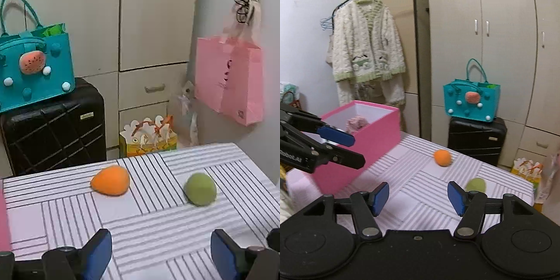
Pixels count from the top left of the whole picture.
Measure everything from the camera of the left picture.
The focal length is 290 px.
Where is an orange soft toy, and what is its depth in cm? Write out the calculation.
Location: (110, 181)
Edge pixels: (94, 191), (129, 173)
Apparent size = sqrt((129 - 94)**2 + (191 - 173)**2) = 39 px
Actual size ~ 5.4 cm
Distance = focal length * actual size / apparent size = 290 * 5.4 / 39 = 40.2 cm
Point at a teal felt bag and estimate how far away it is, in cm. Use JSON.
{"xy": [25, 72], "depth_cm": 73.2}
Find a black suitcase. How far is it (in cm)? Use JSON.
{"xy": [54, 130], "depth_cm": 87.2}
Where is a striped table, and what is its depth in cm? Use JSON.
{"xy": [151, 223], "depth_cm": 36.3}
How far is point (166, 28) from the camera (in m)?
1.101
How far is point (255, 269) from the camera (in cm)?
9.0
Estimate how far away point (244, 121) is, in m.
0.916
